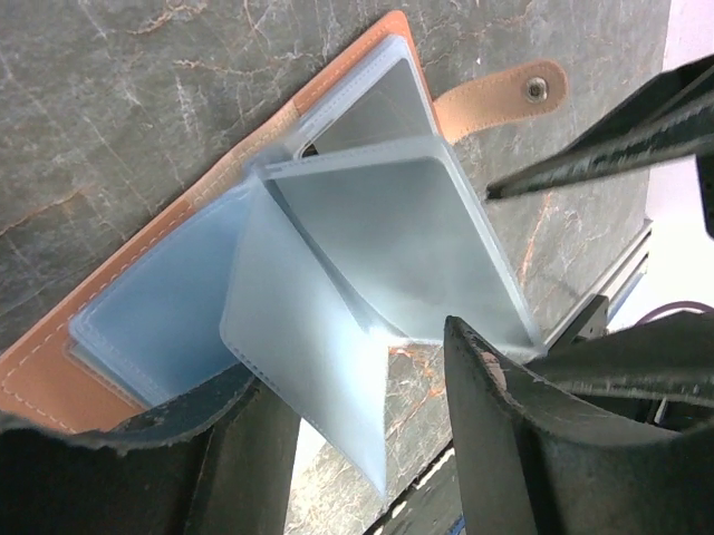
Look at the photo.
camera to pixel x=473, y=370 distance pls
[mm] Roughly 101 millimeters.
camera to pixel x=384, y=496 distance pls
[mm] Roughly 221 millimeters.
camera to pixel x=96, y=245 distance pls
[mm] Roughly 111 millimeters.
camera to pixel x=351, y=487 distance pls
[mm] Roughly 203 millimeters.
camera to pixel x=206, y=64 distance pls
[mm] Roughly 122 millimeters.
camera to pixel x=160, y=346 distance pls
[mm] Roughly 115 millimeters.
